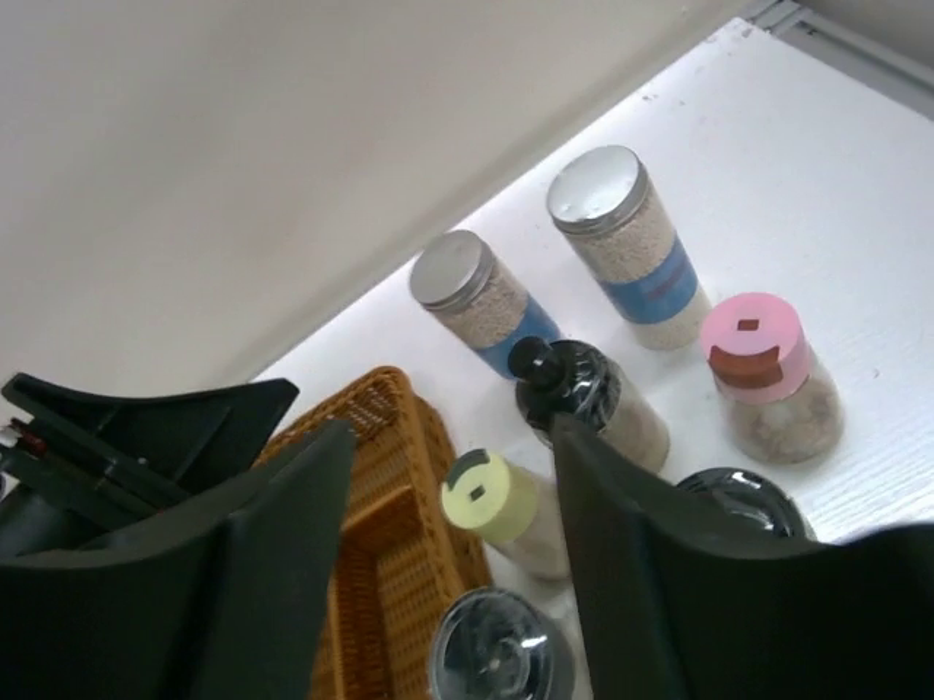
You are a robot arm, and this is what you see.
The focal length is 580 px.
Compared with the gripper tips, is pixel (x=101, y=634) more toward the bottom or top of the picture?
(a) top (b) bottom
(b)
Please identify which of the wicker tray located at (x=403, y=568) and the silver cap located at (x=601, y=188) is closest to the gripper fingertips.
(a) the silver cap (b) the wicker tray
(a)
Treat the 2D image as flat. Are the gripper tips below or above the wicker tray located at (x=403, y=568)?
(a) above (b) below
(a)
